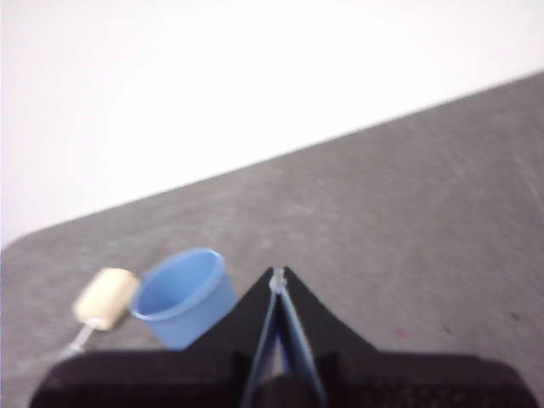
### What is the depth value of the surface at (440,52)? A rough figure will do. Say it as you would aloud.
sixty-nine centimetres

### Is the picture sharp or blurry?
Somewhat blurry

### Distance of the point @ (182,296) from the lens? A rough figure will do. Say it as you would aloud.
thirty-seven centimetres

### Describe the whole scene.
A dark gripper reaches in from the bottom over a grey, carpet-like surface. To the left are a round blue container and a pale tan object with a light, thin piece extending from it. Behind them is a bright white background, and the view is tilted.

### In this photo, does the surface at (473,276) lie less than 76 centimetres from the point the shot was taken from?
yes

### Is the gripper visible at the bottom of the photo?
Yes, it is

### what depth is the surface at (456,196) at
A rough figure will do. Say it as you would aloud.
forty-seven centimetres

